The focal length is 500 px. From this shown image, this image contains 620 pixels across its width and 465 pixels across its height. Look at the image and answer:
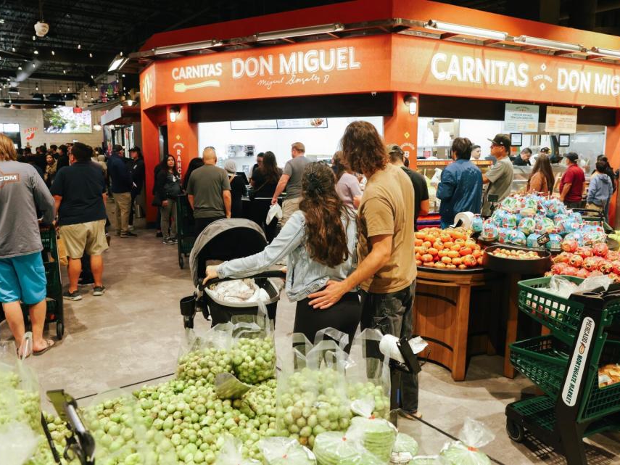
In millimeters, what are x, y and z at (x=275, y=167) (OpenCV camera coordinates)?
(-594, -1103, 8556)

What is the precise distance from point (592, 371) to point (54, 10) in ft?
64.2

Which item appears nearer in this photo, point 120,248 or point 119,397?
point 119,397

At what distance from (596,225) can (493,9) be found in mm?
15340

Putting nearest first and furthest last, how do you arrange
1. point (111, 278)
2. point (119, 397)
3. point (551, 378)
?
point (119, 397) < point (551, 378) < point (111, 278)

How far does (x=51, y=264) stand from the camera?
4698mm

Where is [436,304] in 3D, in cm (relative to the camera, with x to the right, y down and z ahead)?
(103, 58, 404)

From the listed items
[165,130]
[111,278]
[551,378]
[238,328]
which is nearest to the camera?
[238,328]

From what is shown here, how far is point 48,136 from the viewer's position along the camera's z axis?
1153 inches

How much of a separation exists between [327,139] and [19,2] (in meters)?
11.7

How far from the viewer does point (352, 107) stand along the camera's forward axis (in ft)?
26.9

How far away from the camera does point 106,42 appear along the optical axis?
75.9 feet

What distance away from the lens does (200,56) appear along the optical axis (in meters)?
9.34

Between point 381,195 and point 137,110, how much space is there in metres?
15.1

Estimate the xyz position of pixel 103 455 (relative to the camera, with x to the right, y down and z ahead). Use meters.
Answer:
(-0.57, 0.62, 1.39)

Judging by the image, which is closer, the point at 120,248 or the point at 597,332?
the point at 597,332

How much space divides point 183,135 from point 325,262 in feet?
26.8

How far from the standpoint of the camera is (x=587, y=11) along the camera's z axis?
12.0 m

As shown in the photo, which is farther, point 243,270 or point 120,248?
point 120,248

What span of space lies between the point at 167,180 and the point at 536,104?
708 centimetres

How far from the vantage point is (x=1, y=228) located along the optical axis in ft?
13.2

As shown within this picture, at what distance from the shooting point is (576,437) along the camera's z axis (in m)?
2.53

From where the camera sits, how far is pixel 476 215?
4.78 metres
